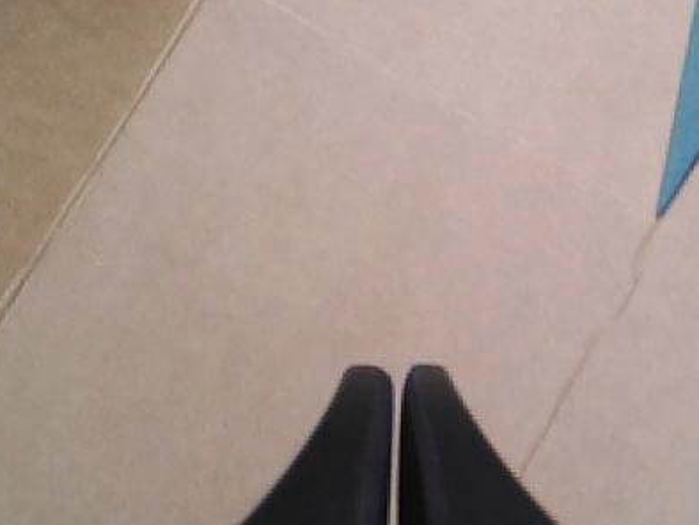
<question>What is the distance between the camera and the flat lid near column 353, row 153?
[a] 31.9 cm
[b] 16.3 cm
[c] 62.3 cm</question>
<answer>a</answer>
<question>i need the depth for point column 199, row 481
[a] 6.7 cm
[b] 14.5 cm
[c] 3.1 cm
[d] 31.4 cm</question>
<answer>d</answer>
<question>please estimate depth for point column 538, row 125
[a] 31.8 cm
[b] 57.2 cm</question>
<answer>a</answer>
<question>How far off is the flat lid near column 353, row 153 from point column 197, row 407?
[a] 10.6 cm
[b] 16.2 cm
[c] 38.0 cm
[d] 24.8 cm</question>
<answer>a</answer>
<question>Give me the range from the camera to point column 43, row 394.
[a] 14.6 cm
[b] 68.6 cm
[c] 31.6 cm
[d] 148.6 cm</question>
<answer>c</answer>
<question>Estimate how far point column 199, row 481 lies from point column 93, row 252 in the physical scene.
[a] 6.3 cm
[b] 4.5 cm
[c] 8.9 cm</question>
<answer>c</answer>
